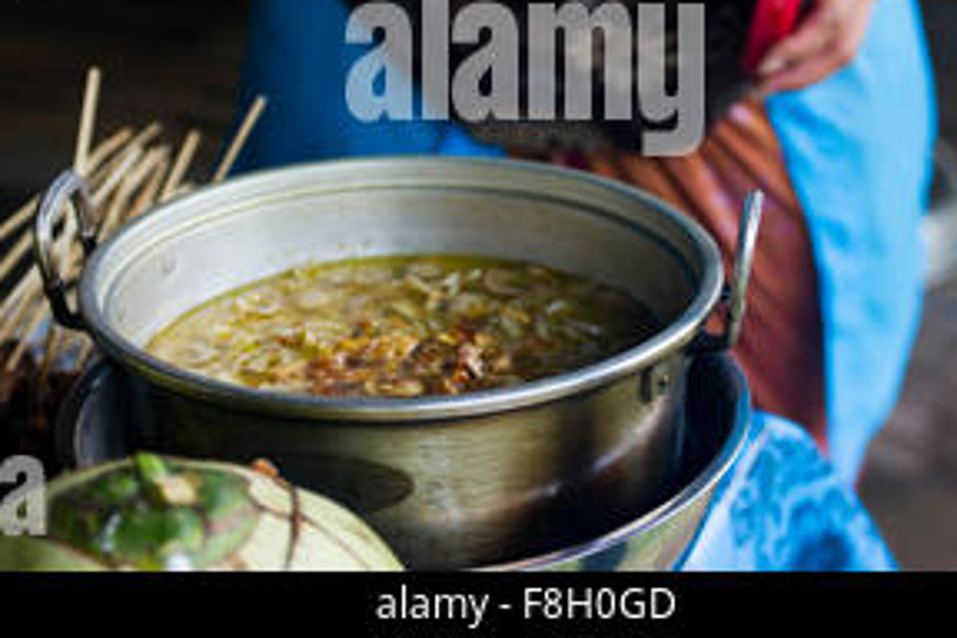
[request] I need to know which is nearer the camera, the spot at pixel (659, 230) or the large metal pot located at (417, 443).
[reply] large metal pot located at (417, 443)
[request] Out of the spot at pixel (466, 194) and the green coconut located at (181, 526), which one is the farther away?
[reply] spot at pixel (466, 194)
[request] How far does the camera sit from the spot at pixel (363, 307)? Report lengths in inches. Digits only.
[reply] 42.8
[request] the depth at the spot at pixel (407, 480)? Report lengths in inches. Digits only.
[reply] 35.5
